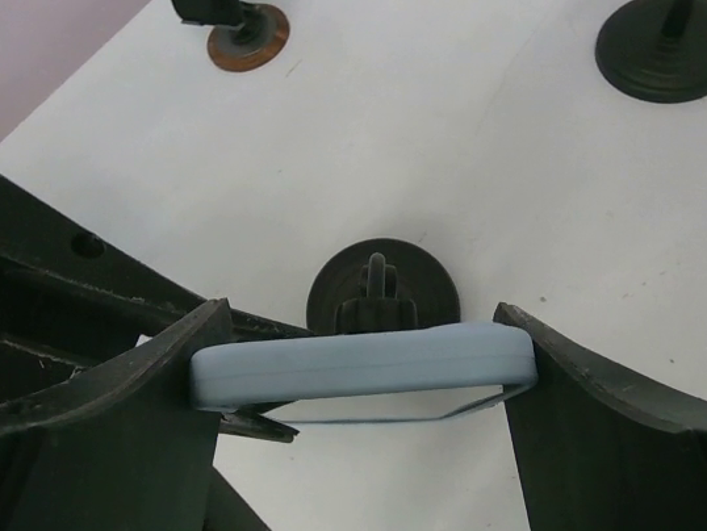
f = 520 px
Which lies at a shorter distance from the camera: the spot at (355, 15) or the spot at (206, 260)? The spot at (206, 260).
Tell me the distance from the viewpoint to the spot at (83, 63). (Unit: mm) That's 650 millimetres.
Estimate the camera's range to the spot at (231, 45). (Unit: mm) It's about 542 millimetres away.
The spot at (359, 525) is how far from the camera (mm)? 350 millimetres, roughly.
How far does the spot at (430, 28) lie from the point of view of this shot (mm)? That's 499 millimetres.
What is the true 3D distance from the spot at (355, 15) to the spot at (231, 45) (mm)? About 134 millimetres apart.
